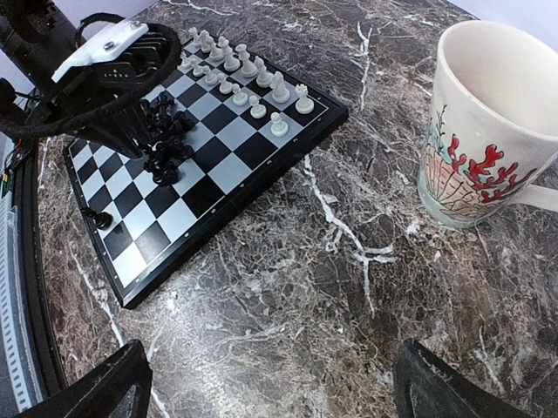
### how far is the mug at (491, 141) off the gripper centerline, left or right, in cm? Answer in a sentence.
Laterally, the mug at (491, 141) lies away from the gripper tips by 10.3 cm to the right.

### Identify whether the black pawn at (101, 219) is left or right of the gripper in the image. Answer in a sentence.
The side of the gripper that the black pawn at (101, 219) is on is the left.

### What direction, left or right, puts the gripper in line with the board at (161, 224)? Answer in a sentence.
Measured against the claw, the board at (161, 224) lies left.

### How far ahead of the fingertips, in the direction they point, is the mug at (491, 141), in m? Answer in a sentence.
Measured along the approach axis, the fingertips are short of the mug at (491, 141) by 0.053 m.

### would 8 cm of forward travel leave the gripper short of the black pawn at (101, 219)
Yes

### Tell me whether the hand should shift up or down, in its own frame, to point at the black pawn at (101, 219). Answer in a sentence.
For pointing at the black pawn at (101, 219), the required vertical shift in the end effector's frame is down.

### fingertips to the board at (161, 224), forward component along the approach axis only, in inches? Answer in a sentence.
Along the tool axis, the board at (161, 224) sits beyond the tool tip by 6.7 in.

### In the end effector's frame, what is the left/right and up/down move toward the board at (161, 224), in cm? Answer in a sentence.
The in-plane displacement from the gripper axis to the board at (161, 224) amounts to 10.2 cm to the left and 3.9 cm down.

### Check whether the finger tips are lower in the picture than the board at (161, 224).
Yes.

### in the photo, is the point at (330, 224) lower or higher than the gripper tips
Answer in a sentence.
The point at (330, 224) is higher in the photo.

